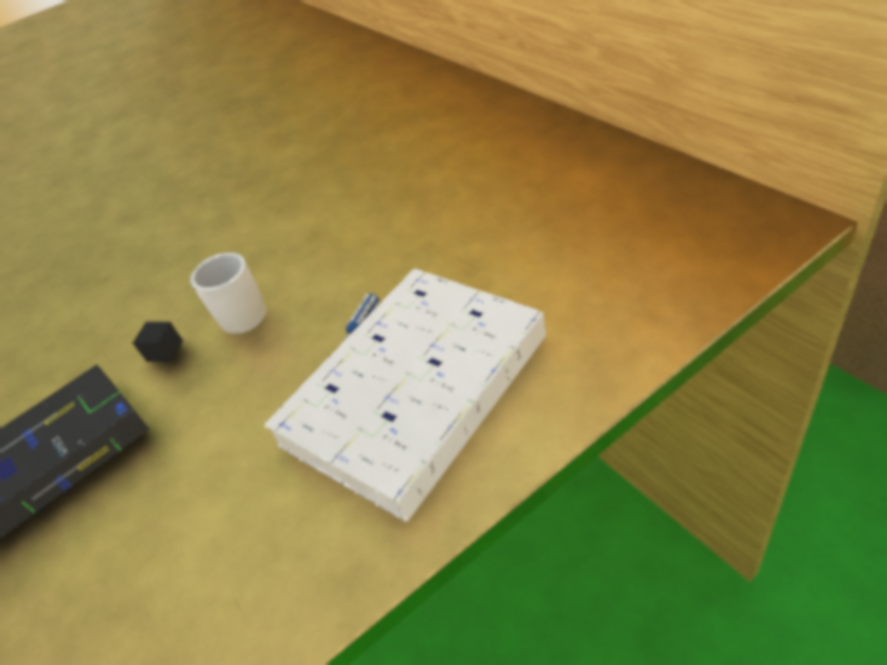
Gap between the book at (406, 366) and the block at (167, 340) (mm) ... 191
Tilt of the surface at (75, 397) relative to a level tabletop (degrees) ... 0
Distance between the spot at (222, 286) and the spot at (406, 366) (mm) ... 222
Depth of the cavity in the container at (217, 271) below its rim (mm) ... 64
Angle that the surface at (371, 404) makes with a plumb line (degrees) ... 90
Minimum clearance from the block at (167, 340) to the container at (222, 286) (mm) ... 41
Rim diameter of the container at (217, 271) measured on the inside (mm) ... 52
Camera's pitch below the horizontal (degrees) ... 45
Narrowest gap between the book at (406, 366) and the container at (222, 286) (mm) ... 138
